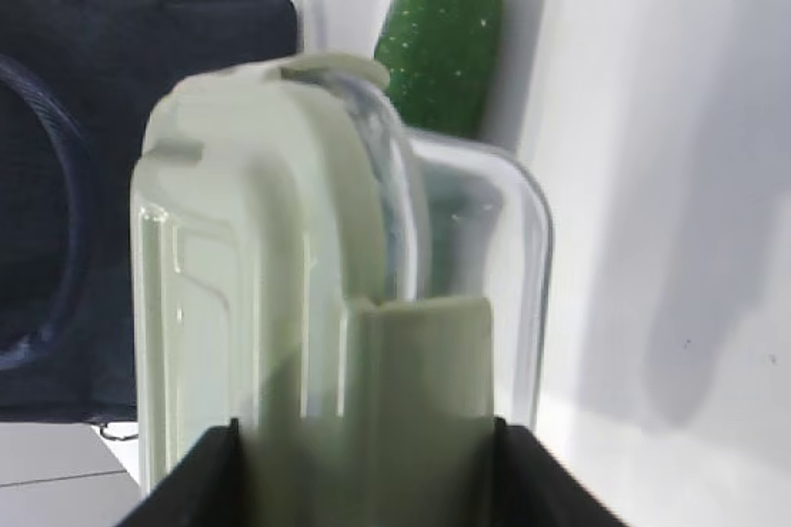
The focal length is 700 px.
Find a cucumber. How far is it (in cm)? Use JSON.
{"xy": [439, 46], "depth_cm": 22.9}
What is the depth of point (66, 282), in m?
0.27
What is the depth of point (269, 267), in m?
0.10
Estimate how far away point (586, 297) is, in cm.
21.5
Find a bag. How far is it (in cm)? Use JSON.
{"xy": [34, 93], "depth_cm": 27.3}
